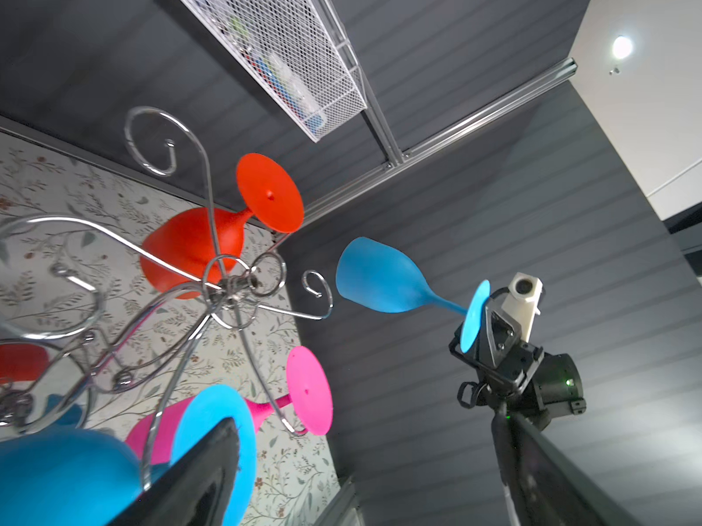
Input: Has the surface at [46, 285] got more than 600 millimeters of space between it and the camera?
Options: No | Yes
Output: No
Input: Tell me how far into the scene the surface at [518, 218] sits, measured from the camera.
Options: 739 millimeters | 1319 millimeters
Output: 739 millimeters
Input: Quick one: depth of the surface at [364, 353]?
Options: 3656 millimeters | 413 millimeters | 854 millimeters | 1767 millimeters
Output: 854 millimeters
Input: The surface at [461, 483] or the surface at [77, 136], farther from camera?
Options: the surface at [77, 136] | the surface at [461, 483]
Output: the surface at [461, 483]
Input: Which of the surface at [458, 91] or the surface at [114, 219] is the shorter distance from the camera?
Options: the surface at [458, 91] | the surface at [114, 219]
Output: the surface at [114, 219]
Input: Tell me how far it is between the surface at [458, 91] and the surface at [114, 219].
Options: 1492 millimeters | 758 millimeters
Output: 758 millimeters
Input: Measure the straight-line distance from the surface at [518, 218] to the surface at [364, 353].
Options: 542 millimeters | 242 millimeters | 362 millimeters | 162 millimeters
Output: 542 millimeters
Input: how far the surface at [461, 483] from the surface at [46, 285]
Options: 1428 millimeters | 2320 millimeters | 3771 millimeters | 878 millimeters
Output: 878 millimeters
